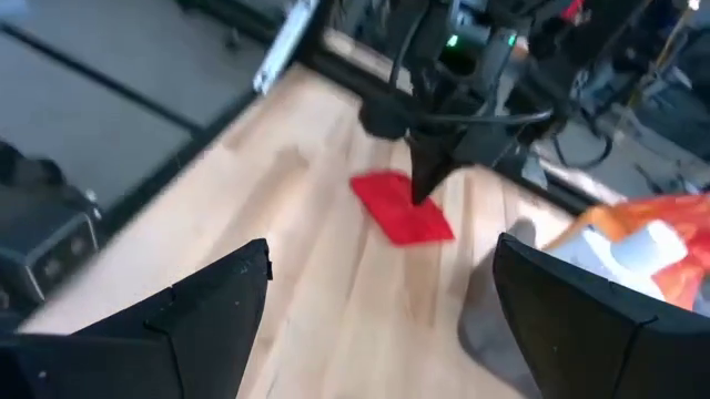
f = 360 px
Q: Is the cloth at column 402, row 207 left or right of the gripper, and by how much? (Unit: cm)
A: Right by 4.7 centimetres
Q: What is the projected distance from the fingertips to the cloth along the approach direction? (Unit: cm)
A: About 30.0 centimetres
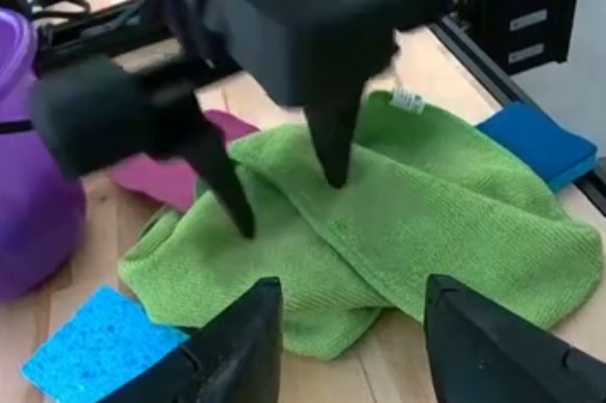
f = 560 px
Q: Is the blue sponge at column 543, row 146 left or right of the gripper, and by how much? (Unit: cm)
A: Right by 12.9 centimetres
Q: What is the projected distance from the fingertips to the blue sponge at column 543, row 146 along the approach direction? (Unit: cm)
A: About 22.1 centimetres
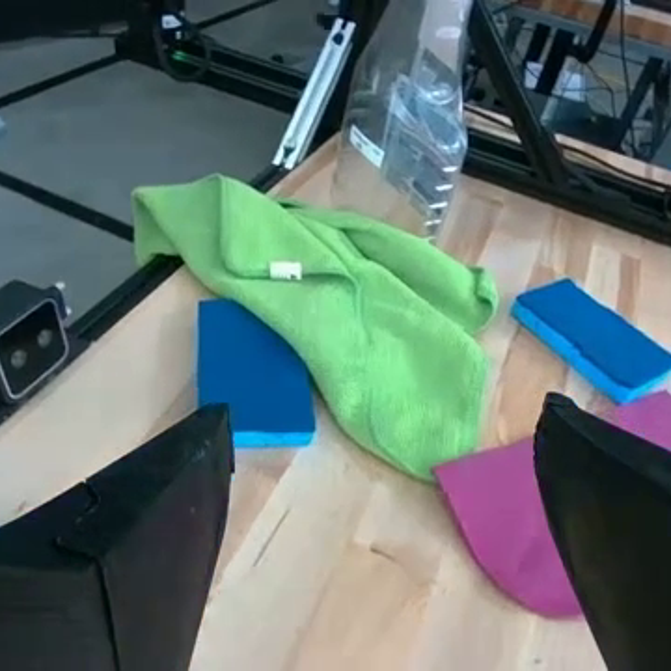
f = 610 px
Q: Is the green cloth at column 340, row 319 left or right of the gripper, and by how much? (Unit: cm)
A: Left by 0.9 centimetres
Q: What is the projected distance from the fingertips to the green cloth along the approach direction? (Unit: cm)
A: About 26.7 centimetres
